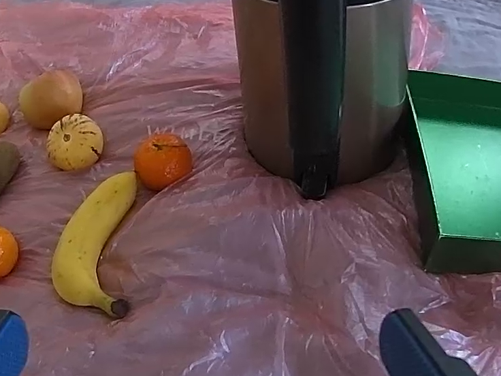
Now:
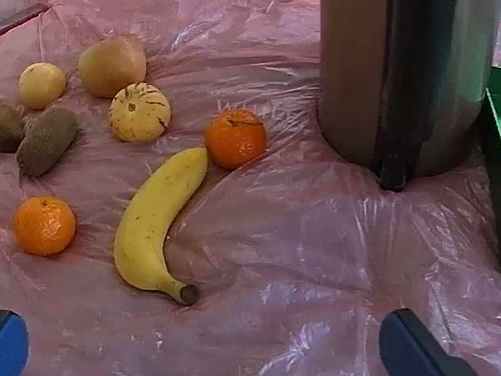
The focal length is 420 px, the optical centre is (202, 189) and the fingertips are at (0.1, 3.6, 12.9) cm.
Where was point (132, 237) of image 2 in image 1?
[65, 258]
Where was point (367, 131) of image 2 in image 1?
[286, 145]
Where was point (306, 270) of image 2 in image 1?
[226, 280]
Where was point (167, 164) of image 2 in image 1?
[99, 189]
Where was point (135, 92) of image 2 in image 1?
[69, 123]
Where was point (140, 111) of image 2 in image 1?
[74, 141]
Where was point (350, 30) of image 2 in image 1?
[261, 49]
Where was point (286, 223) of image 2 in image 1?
[207, 237]
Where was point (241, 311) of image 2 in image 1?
[165, 321]
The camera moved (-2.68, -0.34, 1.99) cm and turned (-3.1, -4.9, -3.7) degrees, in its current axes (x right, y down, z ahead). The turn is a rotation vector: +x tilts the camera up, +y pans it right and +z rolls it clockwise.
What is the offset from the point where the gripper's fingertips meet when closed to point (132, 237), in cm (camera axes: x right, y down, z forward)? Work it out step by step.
In image 1: (65, 258)
Lens distortion: too large to triangulate
Estimated depth ≈ 26.0 cm
Right of the camera = (x - centre x) · depth / focal length = (132 - 202) · 26.0 / 420 = -4.3 cm
Down from the camera = (y - centre y) · depth / focal length = (237 - 189) · 26.0 / 420 = 3.0 cm
From the fingertips = (right, down, depth) - fingertips = (-4.3, 3.0, 26.0) - (0.1, 3.6, 12.9) = (-4.4, -0.6, 13.1) cm
Between the fingers? no
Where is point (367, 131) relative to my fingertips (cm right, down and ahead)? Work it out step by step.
In image 1: (286, 145)
Lens distortion: too large to triangulate
Estimated depth ≈ 29.2 cm
Right of the camera ≈ 12.2 cm
Down from the camera ≈ -4.3 cm
From the fingertips = (right, down, depth) - fingertips = (12.2, -4.3, 29.2) - (0.1, 3.6, 12.9) = (12.1, -7.9, 16.3) cm
Between the fingers? no
